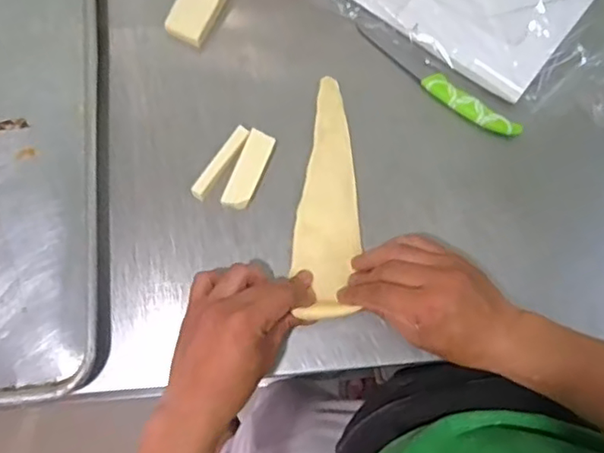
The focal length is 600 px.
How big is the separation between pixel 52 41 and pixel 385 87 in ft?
1.08

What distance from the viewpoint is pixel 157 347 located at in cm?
52.6

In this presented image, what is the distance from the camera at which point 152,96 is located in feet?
1.93

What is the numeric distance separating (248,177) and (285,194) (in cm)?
3.7

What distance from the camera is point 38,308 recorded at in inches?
21.06

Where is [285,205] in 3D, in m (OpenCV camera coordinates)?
(-0.015, -0.019, 0.554)

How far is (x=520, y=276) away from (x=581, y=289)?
0.06m

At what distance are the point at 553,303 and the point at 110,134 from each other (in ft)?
1.44

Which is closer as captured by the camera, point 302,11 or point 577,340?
point 577,340

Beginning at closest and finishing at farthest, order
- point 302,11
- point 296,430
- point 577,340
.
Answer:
point 577,340 → point 302,11 → point 296,430

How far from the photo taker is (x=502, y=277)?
0.55 metres

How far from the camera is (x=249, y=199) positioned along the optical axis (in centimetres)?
55.5

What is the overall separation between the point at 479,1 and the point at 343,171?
227 millimetres

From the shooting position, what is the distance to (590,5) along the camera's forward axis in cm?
60.9

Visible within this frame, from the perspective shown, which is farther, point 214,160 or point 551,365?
point 214,160

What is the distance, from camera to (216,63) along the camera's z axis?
0.59 metres

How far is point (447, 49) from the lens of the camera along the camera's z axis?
582mm

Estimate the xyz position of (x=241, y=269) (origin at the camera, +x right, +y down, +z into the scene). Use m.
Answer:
(-0.050, 0.035, 0.493)

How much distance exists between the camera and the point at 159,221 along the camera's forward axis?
55.3 centimetres

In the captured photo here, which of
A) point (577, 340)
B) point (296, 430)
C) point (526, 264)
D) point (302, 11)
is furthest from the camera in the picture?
point (296, 430)

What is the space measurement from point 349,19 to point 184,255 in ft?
0.94

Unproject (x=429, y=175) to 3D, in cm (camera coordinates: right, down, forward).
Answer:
(12.0, -4.8, 56.5)

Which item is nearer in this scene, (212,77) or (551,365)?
(551,365)
